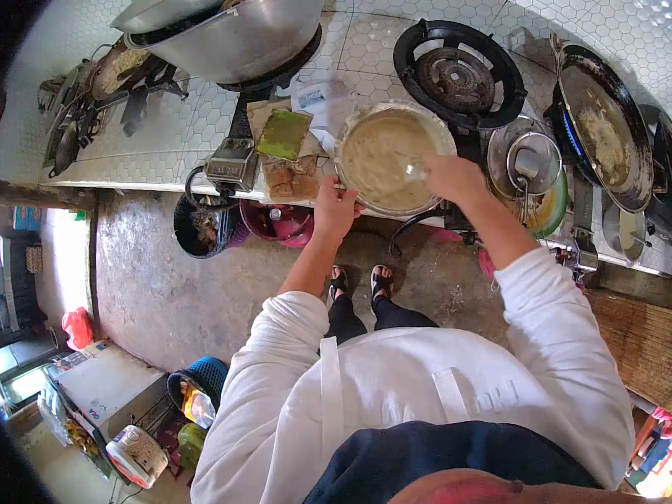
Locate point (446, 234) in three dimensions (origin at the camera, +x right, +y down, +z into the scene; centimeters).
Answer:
(46.2, -7.3, 101.5)

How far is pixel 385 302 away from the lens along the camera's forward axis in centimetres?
117.4

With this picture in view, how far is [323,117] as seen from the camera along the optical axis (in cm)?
54.6

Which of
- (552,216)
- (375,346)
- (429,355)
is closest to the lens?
(429,355)

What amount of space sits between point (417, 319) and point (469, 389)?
103.6cm

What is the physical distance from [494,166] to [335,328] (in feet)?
2.345

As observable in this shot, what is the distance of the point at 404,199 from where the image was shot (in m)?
0.490

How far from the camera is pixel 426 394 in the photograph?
0.677ft

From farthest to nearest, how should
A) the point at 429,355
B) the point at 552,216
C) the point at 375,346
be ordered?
1. the point at 552,216
2. the point at 375,346
3. the point at 429,355

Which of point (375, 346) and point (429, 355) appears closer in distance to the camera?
point (429, 355)

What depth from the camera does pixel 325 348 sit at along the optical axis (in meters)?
0.282

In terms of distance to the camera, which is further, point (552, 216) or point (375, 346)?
point (552, 216)

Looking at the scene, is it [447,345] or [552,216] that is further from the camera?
[552,216]

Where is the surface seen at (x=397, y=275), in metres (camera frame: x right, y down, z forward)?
(0.294, 0.115, 1.221)

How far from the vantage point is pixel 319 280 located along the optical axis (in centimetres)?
38.5

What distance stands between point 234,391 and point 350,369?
5.54 inches

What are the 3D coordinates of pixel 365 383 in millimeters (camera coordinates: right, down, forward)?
(26, 128, 227)

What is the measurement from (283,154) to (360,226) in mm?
787

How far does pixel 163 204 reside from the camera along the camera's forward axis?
134.4 cm

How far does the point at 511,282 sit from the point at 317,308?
283mm

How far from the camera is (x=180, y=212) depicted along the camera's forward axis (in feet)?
3.341

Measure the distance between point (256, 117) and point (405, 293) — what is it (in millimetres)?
1019

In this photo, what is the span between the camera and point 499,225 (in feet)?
1.042
